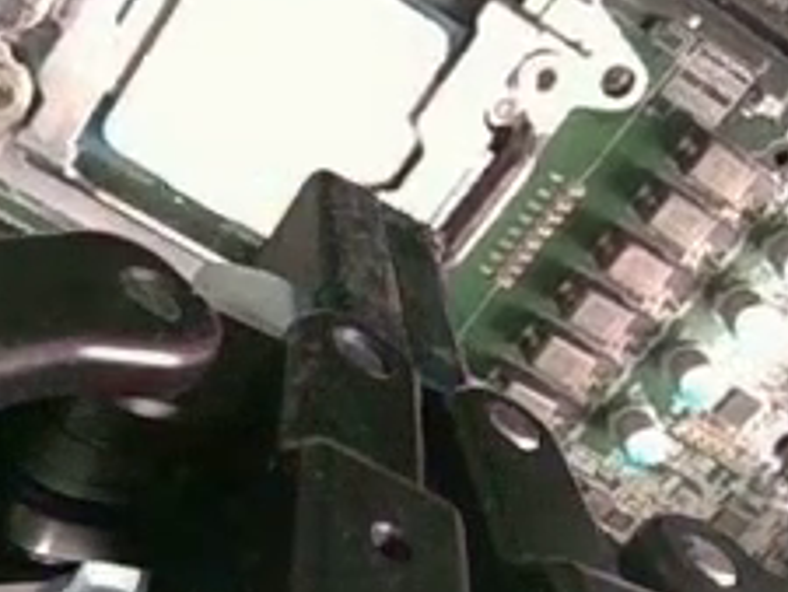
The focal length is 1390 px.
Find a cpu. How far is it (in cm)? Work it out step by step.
Location: (267, 57)
Edges: (169, 16), (400, 163)
Apparent size = √((400 - 169)² + (163 - 16)²) = 274 px
Actual size ≈ 4.3 cm
Depth = focal length · actual size / apparent size = 1390 · 4.3 / 274 = 21.8 cm
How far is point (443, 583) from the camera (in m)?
0.090
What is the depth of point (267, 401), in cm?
11.6
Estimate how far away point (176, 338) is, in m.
0.108
